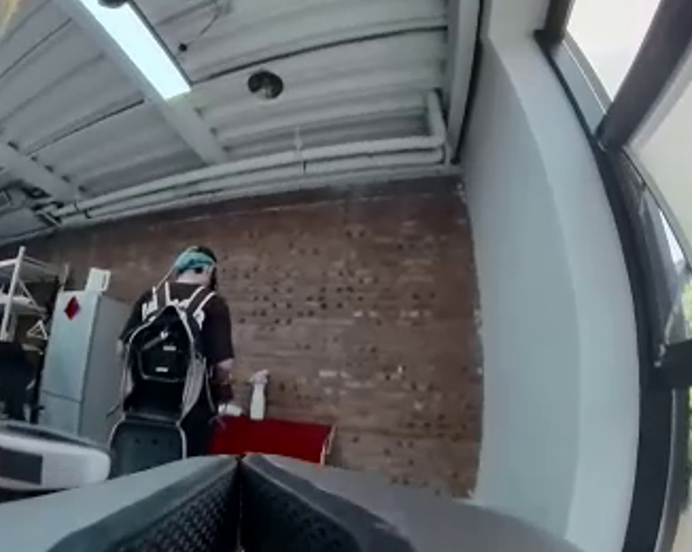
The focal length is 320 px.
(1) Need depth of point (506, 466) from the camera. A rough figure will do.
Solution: 146 cm
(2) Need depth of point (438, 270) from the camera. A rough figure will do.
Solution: 233 cm
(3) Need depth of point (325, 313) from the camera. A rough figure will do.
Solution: 231 cm
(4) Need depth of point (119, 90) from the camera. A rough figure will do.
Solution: 180 cm
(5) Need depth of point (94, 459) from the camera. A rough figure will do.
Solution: 14 cm
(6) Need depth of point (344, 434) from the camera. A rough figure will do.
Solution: 203 cm
